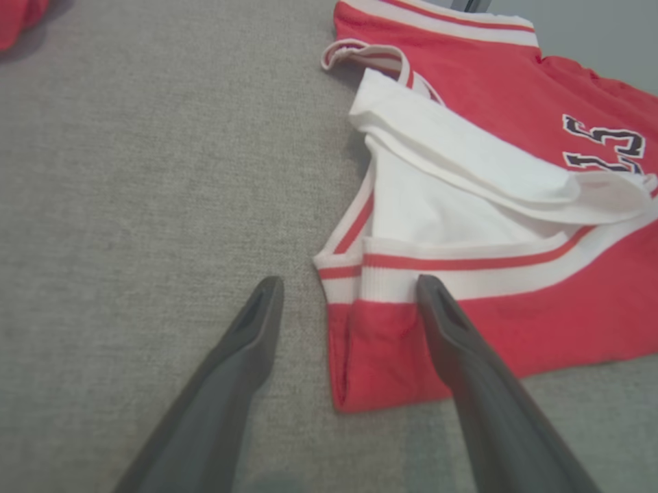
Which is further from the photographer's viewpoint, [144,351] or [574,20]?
[574,20]

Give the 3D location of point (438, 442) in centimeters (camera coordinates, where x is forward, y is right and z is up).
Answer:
(9.6, 3.3, -6.0)

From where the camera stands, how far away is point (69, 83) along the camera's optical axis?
0.457 ft

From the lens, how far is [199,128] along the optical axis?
139 mm

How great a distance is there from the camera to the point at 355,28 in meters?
0.202

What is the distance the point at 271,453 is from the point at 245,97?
0.141 meters

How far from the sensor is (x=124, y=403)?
87 mm

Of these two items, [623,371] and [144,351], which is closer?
[144,351]

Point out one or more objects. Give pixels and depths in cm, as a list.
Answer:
- garment (604, 287): 12.6 cm

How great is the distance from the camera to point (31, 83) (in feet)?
0.446

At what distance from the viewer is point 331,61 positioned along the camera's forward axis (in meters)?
0.179

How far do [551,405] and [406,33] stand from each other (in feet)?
0.687

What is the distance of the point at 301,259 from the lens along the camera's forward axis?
0.381 feet

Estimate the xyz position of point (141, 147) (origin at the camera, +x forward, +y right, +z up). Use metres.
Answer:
(0.128, -0.068, 0.036)

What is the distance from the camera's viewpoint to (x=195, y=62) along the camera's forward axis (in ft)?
0.536

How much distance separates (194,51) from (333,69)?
69 millimetres

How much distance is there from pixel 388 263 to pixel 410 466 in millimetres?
60

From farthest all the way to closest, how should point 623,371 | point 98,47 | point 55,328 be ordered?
point 98,47
point 623,371
point 55,328
